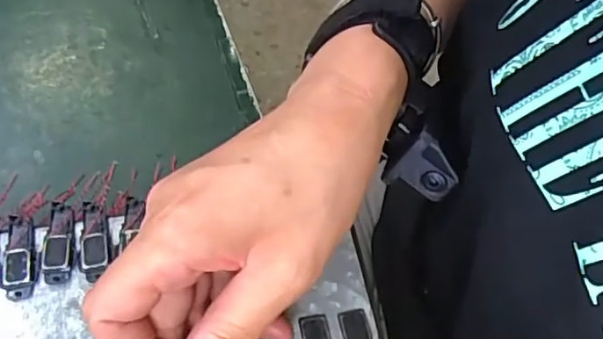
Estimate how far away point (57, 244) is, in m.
0.272
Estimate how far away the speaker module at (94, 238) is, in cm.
27.5
